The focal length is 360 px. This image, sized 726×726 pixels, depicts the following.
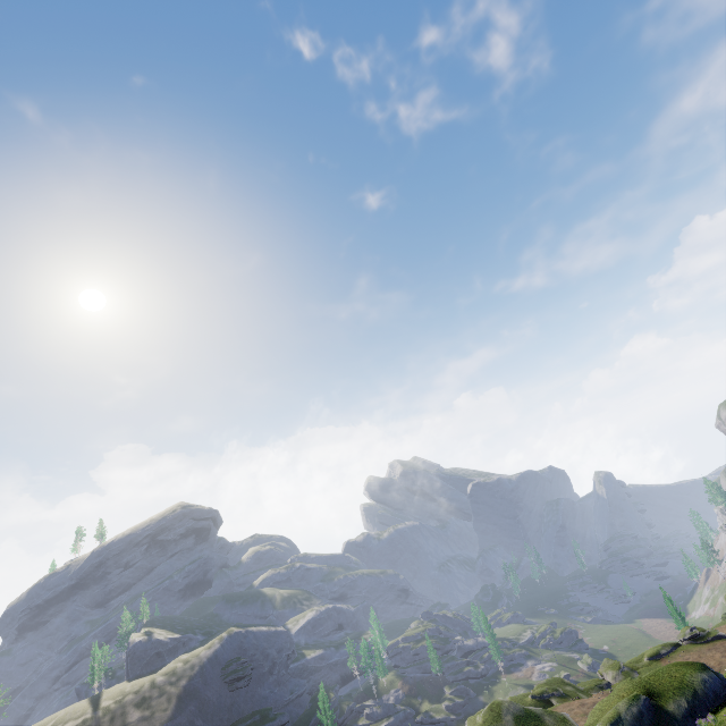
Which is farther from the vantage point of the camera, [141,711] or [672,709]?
[141,711]

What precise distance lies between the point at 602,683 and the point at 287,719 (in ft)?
215

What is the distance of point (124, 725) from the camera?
71000 mm

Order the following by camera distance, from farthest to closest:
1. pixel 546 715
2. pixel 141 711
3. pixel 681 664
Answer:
pixel 141 711 > pixel 546 715 > pixel 681 664

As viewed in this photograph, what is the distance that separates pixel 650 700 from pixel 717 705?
12.9 feet

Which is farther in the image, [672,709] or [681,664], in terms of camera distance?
[681,664]

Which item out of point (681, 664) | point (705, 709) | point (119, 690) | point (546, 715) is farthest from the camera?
point (119, 690)

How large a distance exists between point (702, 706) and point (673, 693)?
155 centimetres

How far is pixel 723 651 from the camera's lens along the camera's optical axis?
49.3m

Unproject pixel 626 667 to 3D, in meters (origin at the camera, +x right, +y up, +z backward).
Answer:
(37.37, -43.16, -51.44)

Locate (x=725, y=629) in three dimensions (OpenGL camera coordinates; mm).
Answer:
(60468, -44381, -60562)

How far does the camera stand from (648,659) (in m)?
52.3

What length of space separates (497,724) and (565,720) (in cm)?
554

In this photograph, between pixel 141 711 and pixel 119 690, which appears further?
pixel 119 690

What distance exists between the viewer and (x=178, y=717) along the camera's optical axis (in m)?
74.0

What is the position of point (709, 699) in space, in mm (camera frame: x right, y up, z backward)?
(24016, -23309, -25156)

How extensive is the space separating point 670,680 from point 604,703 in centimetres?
517

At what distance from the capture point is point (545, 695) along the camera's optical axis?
153 feet

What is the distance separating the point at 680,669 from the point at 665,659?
121ft

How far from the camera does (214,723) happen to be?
252 ft

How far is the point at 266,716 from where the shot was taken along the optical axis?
77.7 meters

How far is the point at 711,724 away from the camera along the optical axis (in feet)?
78.6

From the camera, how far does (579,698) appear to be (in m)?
45.9
